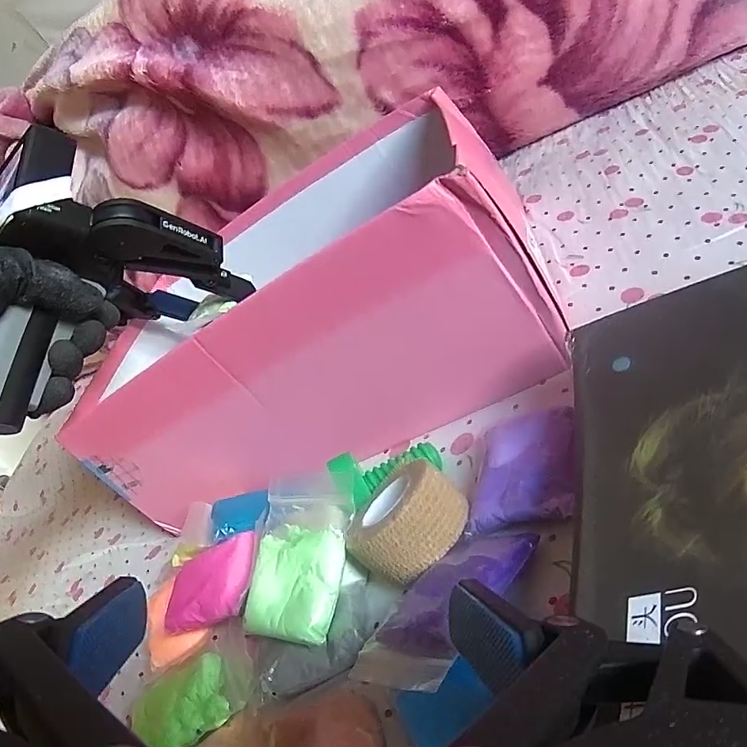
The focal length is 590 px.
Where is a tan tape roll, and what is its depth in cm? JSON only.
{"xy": [414, 518], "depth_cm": 20.8}
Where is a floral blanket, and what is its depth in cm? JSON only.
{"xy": [238, 57], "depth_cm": 50.0}
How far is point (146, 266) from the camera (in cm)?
34.3
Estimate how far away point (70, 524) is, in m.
0.554
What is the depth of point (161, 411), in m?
0.310
